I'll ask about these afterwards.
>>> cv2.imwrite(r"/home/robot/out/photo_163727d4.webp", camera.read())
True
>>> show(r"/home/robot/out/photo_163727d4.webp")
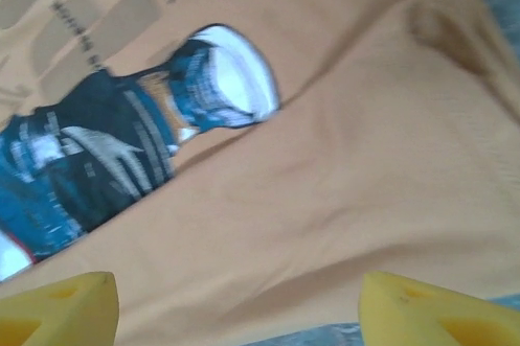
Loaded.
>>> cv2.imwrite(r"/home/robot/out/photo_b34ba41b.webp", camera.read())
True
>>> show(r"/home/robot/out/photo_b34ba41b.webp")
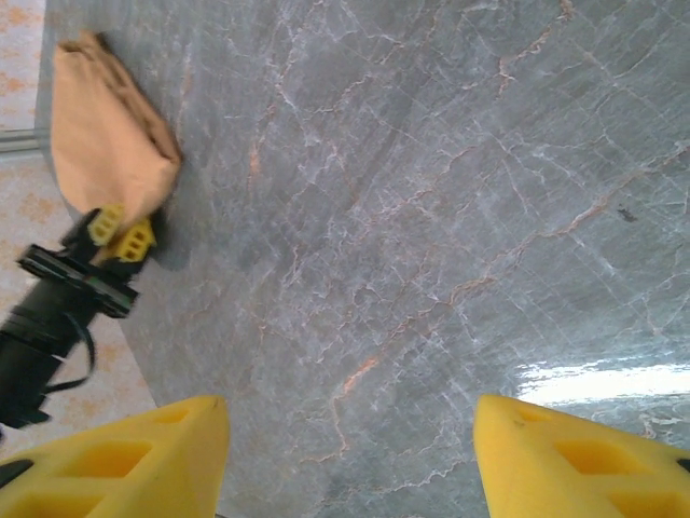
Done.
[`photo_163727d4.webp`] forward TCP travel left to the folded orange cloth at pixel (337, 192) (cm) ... 8.1
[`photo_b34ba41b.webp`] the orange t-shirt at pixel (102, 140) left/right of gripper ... left
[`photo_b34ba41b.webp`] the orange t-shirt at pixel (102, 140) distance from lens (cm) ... 42.7
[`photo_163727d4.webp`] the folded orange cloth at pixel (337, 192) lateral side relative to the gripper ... right
